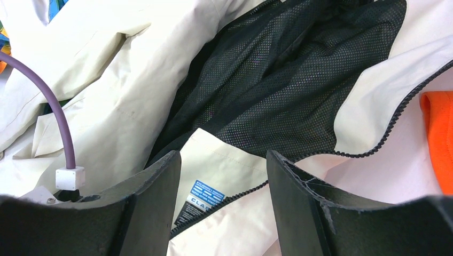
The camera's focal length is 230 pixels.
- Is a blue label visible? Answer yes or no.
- yes
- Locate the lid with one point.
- I can't find the lid in this picture.
